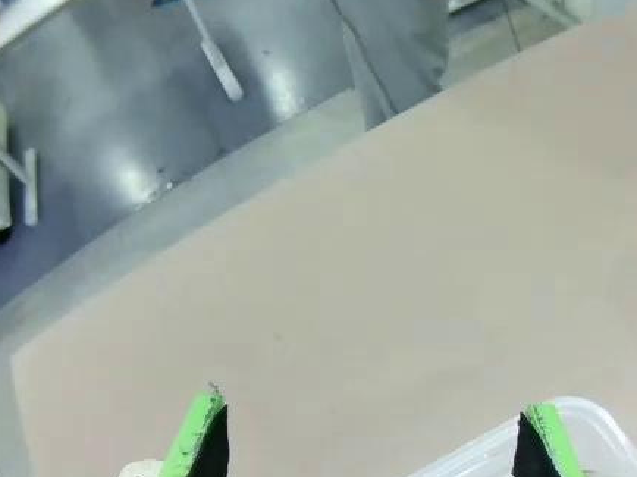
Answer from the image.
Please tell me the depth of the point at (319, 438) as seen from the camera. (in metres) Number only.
0.441
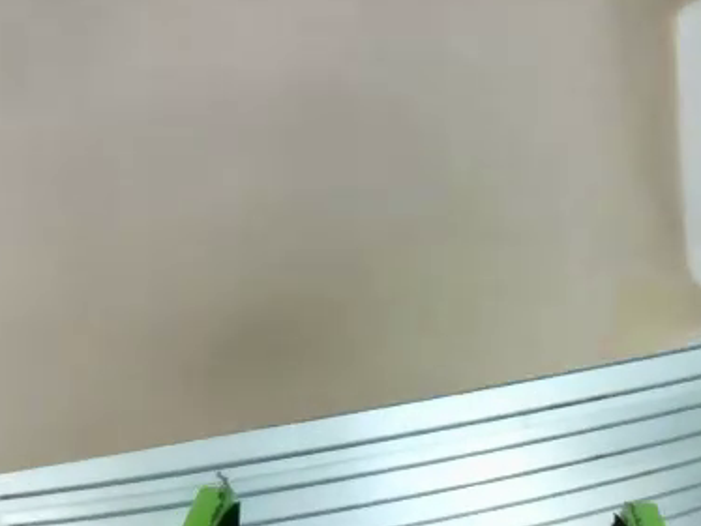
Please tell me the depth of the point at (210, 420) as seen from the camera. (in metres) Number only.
0.368
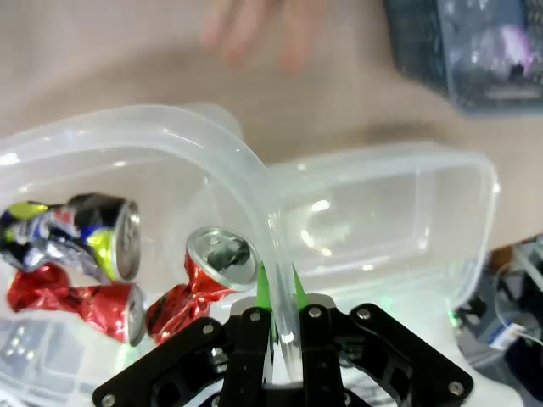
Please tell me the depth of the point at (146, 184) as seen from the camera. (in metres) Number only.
0.322
